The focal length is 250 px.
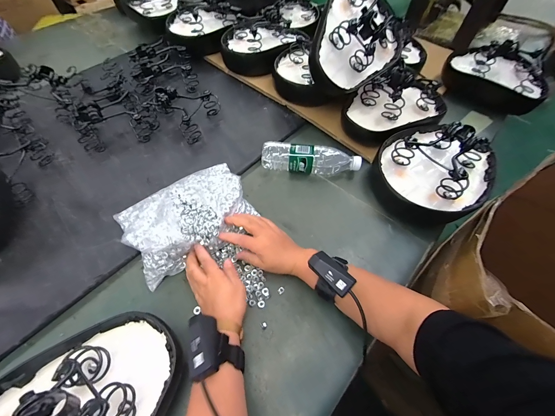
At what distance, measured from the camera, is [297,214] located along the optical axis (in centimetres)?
54.1

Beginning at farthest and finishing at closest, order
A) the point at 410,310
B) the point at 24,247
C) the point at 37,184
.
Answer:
the point at 37,184 > the point at 24,247 > the point at 410,310

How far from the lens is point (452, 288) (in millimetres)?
443

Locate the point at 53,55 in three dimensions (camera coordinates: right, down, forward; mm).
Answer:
(-768, -521, 854)

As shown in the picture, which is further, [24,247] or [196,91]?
[196,91]

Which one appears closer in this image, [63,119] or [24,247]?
[24,247]

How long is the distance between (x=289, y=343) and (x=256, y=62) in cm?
70.8

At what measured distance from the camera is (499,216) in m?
0.91

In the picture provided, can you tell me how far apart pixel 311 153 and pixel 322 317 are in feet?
1.09

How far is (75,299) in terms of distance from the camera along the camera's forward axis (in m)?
0.43

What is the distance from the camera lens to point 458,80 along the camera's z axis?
2.420 feet

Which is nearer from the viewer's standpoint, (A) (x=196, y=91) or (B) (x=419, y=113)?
(B) (x=419, y=113)

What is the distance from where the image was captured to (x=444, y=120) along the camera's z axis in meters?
0.86

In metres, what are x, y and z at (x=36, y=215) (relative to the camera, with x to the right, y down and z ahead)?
(-0.497, 0.016, 0.513)

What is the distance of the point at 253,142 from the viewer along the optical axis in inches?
25.27

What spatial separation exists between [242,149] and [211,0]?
54.6cm

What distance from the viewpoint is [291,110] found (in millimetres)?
700

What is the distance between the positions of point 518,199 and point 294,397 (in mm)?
946

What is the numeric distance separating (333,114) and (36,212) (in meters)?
0.70

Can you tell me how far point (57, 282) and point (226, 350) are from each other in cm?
34.8

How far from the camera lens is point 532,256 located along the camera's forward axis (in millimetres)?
927

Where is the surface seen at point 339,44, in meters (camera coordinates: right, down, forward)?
(0.139, -0.365, 0.557)

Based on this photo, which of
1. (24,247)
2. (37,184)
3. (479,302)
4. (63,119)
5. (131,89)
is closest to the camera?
(479,302)
